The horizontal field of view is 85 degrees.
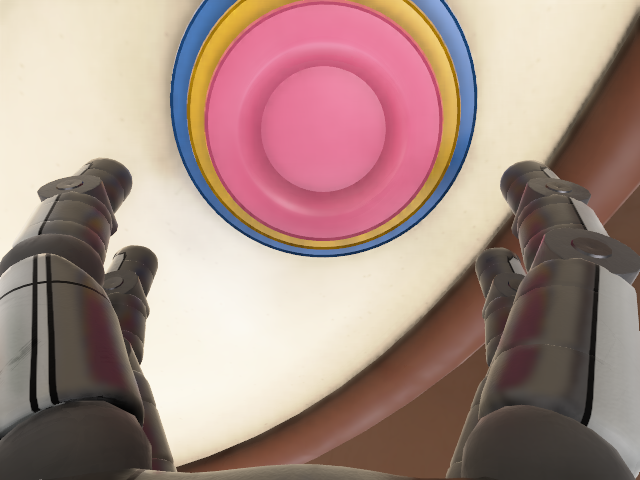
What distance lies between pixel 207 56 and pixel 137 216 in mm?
95

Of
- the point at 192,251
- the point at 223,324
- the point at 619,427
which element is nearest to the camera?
the point at 619,427

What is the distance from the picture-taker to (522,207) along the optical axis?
0.105 m

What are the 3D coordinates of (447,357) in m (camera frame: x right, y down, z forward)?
(0.076, 0.070, 0.209)

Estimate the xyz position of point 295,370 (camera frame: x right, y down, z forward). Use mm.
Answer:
(-17, 93, 249)

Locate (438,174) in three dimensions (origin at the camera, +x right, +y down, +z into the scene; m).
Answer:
(0.050, -0.028, 0.149)

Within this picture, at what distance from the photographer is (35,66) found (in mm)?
144

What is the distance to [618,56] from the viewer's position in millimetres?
145

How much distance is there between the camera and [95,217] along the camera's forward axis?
0.092m

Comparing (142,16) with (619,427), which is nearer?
(619,427)

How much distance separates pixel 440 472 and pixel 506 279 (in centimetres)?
57.9

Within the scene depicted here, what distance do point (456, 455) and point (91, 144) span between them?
7.26 inches

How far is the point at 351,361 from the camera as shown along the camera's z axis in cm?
24.3

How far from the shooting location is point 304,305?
8.47 inches

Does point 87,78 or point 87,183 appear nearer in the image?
point 87,183

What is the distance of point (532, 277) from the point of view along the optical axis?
71 mm

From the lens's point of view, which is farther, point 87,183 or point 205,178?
point 205,178

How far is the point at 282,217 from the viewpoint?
0.155 meters

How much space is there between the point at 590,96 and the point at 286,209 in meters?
0.144

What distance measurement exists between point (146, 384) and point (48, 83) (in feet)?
0.446

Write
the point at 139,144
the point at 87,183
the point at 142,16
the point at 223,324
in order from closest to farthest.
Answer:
the point at 87,183
the point at 142,16
the point at 139,144
the point at 223,324

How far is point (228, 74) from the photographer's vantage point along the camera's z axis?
12.4 centimetres

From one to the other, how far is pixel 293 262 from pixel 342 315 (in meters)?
0.050
